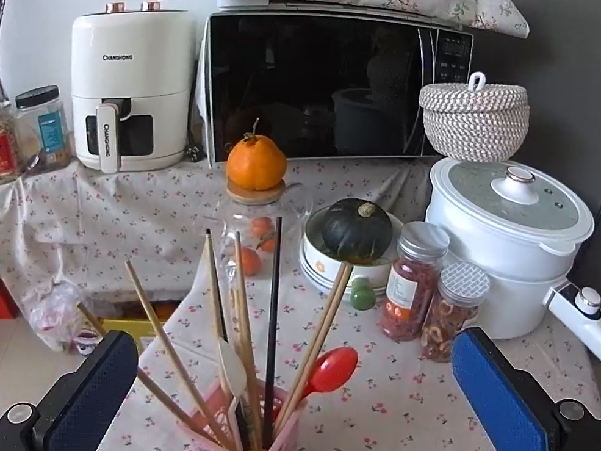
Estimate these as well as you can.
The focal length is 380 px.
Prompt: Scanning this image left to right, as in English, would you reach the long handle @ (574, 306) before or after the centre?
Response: After.

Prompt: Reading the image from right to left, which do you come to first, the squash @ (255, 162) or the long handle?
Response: The long handle.

